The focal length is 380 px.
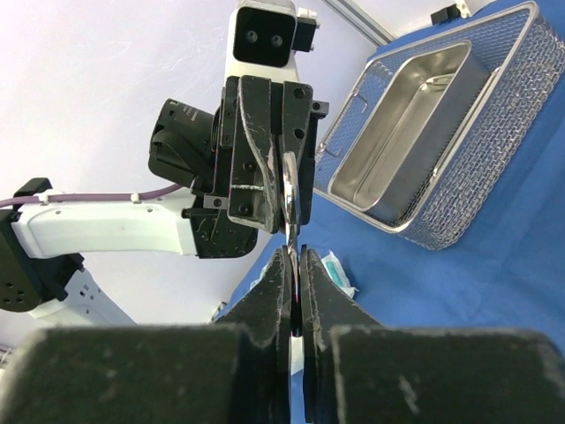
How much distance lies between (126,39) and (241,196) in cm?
66.2

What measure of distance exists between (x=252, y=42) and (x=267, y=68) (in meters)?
0.02

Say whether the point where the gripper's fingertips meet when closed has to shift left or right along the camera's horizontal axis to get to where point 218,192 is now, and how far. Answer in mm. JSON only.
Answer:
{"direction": "left", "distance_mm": 53}

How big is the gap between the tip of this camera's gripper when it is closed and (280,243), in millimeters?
658

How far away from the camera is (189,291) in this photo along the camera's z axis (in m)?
0.92

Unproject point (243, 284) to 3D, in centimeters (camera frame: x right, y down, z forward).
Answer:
(-8.9, 16.8, 88.6)

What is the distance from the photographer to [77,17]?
2.427 ft

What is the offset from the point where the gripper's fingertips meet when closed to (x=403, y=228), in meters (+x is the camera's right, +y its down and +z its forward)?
(0.103, -0.003, 0.188)

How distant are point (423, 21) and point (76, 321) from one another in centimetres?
76.1

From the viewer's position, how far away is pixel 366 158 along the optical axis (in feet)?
1.89

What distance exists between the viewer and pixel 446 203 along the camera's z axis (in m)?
0.34

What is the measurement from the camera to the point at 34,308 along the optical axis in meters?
0.44

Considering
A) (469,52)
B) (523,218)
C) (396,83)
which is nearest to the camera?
(523,218)

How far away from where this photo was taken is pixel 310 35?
0.28m

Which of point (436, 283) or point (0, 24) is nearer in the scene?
point (436, 283)

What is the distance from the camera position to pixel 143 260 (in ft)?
2.87

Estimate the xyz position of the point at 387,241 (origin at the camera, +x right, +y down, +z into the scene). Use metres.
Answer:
(0.129, 0.036, 0.461)

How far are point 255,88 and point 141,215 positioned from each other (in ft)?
0.64

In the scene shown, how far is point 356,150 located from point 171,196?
11.60 inches

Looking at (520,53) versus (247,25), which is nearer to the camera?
(247,25)

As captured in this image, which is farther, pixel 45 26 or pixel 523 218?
pixel 45 26

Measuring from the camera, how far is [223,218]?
1.194 feet

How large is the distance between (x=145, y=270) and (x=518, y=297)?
0.78m

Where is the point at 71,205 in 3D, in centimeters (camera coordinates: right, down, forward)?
(-21.3, -0.7, 39.7)

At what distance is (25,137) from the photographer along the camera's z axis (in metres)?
0.77

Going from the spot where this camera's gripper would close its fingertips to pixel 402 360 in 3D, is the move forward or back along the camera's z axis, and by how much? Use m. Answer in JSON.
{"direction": "back", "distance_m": 0.118}

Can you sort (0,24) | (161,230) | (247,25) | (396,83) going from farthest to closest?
1. (0,24)
2. (396,83)
3. (161,230)
4. (247,25)
